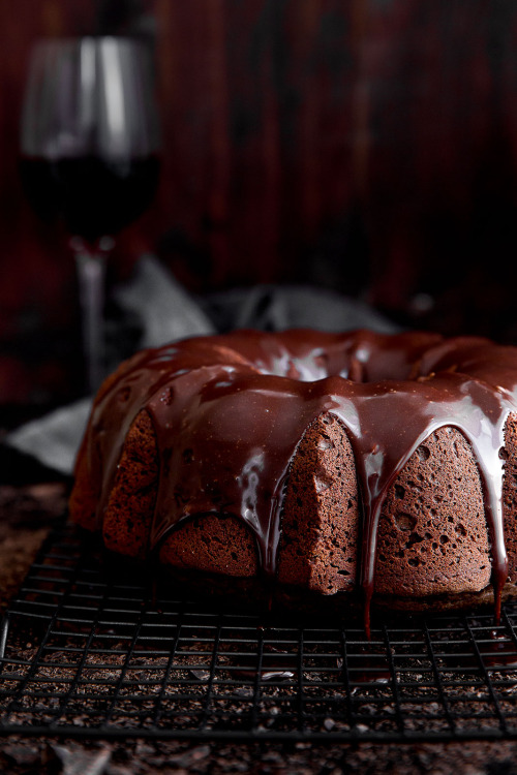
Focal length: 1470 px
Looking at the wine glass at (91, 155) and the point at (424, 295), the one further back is the point at (424, 295).
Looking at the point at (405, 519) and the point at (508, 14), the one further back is the point at (508, 14).
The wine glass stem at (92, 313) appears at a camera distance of 87 cm.
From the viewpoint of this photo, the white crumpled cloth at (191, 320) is 86 cm away.
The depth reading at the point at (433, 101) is 90 cm.
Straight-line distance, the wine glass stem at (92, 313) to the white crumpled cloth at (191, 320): 6 cm.
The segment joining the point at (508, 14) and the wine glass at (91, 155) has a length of 28 cm.
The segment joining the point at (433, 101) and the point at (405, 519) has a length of 35 cm.
